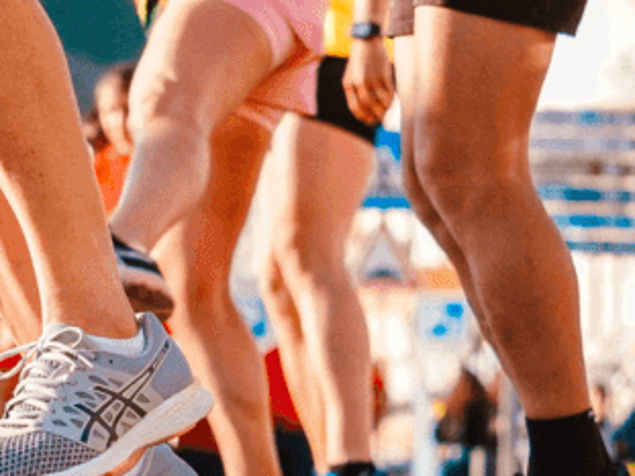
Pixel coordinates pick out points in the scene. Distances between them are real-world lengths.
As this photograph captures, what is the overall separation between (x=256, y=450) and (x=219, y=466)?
3.15m

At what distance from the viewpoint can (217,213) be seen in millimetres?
4663

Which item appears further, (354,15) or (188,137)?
(354,15)

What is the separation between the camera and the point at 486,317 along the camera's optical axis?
11.3ft

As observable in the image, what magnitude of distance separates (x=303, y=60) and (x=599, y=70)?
26.7 metres

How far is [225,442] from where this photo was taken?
15.3ft

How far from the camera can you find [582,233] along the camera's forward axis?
61.6 ft

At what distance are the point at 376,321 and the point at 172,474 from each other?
63.4 metres

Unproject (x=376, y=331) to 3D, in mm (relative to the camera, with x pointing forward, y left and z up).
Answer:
(65875, -1882, -2987)

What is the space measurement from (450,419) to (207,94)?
6355 mm

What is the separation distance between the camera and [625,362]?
29830 mm

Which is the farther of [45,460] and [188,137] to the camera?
[188,137]

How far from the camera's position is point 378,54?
4.71 m

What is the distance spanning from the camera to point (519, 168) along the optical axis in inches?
135

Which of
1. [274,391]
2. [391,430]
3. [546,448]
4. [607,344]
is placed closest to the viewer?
[546,448]

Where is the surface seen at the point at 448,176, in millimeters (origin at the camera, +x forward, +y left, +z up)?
(3394, -213, 100)

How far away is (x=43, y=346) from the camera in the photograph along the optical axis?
254 centimetres

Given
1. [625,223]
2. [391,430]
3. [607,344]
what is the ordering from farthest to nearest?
[391,430], [607,344], [625,223]

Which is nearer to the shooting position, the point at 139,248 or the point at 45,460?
the point at 45,460

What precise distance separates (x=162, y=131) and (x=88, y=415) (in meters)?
1.62

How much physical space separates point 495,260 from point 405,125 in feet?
1.00

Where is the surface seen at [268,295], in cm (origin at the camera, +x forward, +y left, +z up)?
(526, 12, -15)

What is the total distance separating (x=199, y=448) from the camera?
7.51 meters
